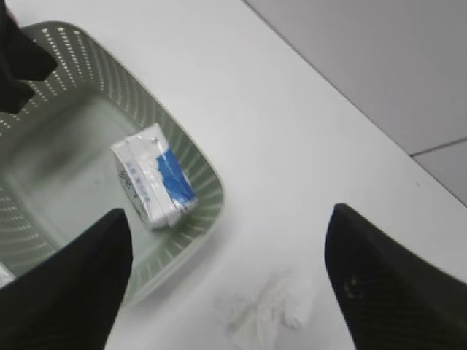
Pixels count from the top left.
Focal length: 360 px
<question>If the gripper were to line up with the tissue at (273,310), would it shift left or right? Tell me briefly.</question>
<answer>With the gripper as reference, the tissue at (273,310) sits to the right.</answer>
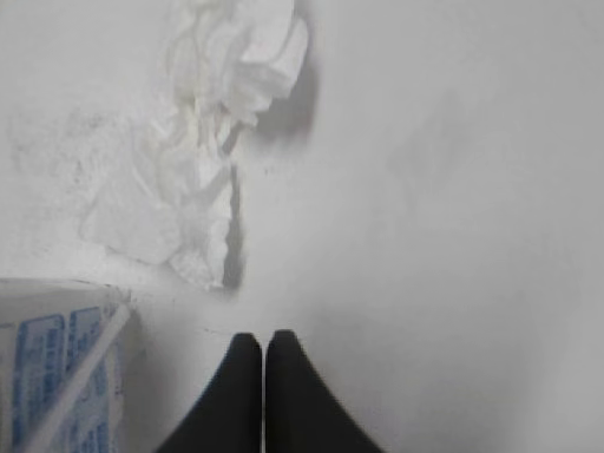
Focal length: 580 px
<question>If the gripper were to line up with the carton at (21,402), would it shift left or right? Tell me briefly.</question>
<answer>With the gripper as reference, the carton at (21,402) sits to the left.</answer>
